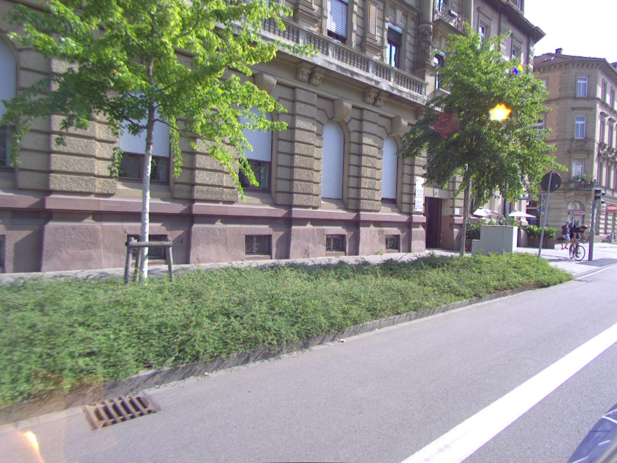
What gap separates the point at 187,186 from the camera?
1047cm

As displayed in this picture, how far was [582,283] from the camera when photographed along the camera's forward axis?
10519mm

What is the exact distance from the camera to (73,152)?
8.61 m

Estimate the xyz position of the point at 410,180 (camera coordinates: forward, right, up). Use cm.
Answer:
(1694, 454, 216)

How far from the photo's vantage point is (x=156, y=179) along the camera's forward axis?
1028cm

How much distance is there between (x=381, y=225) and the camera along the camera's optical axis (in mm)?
15782

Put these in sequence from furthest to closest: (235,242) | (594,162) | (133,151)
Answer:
(594,162) > (235,242) > (133,151)

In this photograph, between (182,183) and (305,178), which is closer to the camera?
(182,183)

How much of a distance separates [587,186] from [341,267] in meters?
35.2

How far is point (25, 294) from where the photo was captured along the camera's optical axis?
4325 millimetres

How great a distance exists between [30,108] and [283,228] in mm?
8112

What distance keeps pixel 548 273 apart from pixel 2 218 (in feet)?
44.5

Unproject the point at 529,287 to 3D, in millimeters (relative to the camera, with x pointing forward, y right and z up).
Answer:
(9455, 5435, -1332)

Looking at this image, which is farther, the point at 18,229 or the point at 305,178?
the point at 305,178

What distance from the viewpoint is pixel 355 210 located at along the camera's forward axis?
14.8 metres

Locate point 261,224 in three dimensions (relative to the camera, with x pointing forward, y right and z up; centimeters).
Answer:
(1206, -148, 22)

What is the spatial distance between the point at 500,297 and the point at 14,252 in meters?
10.4

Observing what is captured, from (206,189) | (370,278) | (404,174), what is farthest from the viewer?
(404,174)

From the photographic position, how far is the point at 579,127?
115 feet

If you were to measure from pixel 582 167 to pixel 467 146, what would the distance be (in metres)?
32.0

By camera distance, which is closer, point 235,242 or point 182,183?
point 182,183

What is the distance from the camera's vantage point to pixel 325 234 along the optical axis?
1370 centimetres

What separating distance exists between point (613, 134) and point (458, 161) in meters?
38.1
